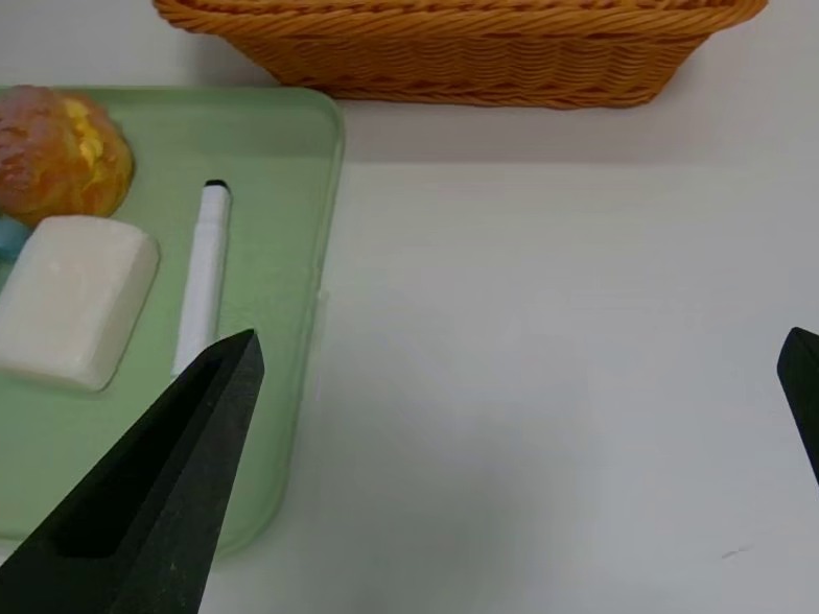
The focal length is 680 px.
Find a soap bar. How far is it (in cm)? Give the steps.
Position in the image: (57, 330)
Edges: (37, 378), (103, 218)
Span in the image = sqrt((103 - 37)^2 + (378 - 218)^2) = 173 px
Actual span: about 8.7 cm
Distance = focal length * actual span / span in the image = 680 * 8.7 / 173 = 34.2 cm
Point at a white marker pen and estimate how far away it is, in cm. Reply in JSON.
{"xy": [201, 290], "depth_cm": 33.8}
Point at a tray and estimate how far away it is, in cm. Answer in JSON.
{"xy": [252, 137], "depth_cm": 39.2}
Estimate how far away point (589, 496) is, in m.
0.302
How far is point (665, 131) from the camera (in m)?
0.376
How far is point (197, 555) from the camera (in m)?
0.091
